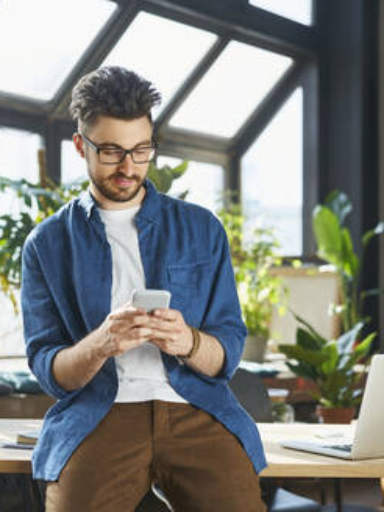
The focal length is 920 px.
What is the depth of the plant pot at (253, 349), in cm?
506.6
